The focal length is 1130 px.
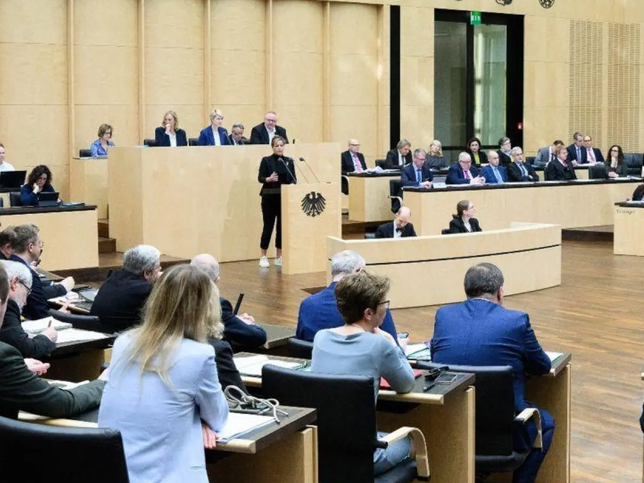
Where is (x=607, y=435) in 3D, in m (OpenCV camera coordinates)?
(1.58, 1.07, 6.23)

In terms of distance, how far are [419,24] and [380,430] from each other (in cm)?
1466

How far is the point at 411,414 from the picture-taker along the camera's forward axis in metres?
4.77

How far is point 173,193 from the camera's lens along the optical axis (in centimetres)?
1304

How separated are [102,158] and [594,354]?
314 inches

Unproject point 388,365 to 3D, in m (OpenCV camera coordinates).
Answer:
(0.25, 0.46, 4.20)

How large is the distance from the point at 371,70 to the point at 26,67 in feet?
19.1

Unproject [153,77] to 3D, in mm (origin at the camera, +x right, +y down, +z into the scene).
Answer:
(-2399, -2339, 16059)

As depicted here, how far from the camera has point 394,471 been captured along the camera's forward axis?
4.23 metres

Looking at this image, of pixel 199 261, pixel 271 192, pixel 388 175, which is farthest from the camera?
pixel 388 175

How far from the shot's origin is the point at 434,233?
48.6ft

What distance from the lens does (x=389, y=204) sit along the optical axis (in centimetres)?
1636

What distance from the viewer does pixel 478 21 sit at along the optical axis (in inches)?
782

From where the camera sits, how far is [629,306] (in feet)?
35.0

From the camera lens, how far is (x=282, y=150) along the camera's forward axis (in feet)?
42.5

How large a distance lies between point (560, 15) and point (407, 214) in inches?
441

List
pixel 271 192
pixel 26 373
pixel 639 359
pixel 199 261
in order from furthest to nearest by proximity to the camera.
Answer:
pixel 271 192 > pixel 639 359 > pixel 199 261 > pixel 26 373

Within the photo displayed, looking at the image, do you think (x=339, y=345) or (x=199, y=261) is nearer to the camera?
(x=339, y=345)

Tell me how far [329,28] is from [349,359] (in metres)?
14.0

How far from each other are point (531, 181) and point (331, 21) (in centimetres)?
407

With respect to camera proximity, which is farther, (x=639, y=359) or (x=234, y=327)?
(x=639, y=359)

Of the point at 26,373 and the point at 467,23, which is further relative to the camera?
the point at 467,23

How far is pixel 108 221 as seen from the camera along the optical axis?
13.9 m
